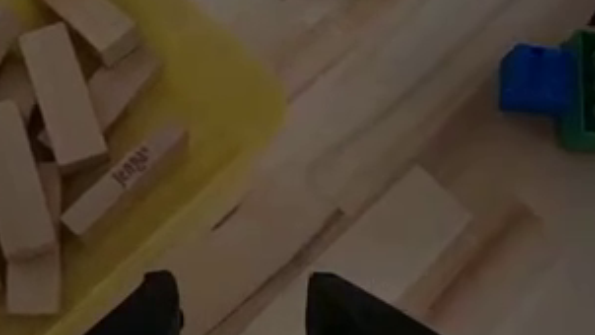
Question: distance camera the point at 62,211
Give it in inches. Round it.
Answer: 12

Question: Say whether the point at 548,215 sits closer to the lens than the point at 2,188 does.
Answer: no

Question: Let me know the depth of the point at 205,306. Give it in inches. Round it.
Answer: 12

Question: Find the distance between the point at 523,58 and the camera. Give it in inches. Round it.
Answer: 15

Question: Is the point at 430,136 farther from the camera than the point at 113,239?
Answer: yes

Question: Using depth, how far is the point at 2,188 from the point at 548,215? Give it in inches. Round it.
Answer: 11

